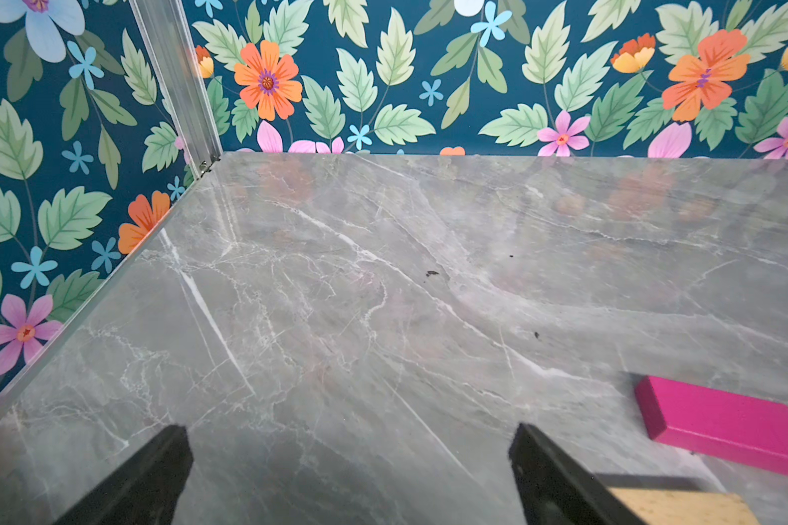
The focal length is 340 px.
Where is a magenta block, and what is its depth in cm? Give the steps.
Location: (741, 429)
Endpoints: (722, 458), (738, 395)
Size in the image = sqrt((738 - 722)^2 + (458 - 395)^2) = 65 px
Actual size: about 3.2 cm
Distance from the camera = focal length * actual size / size in the image = 340 * 3.2 / 65 = 16.7 cm
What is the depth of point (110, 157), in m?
0.34
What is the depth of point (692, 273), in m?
0.26
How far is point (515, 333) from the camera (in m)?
0.23
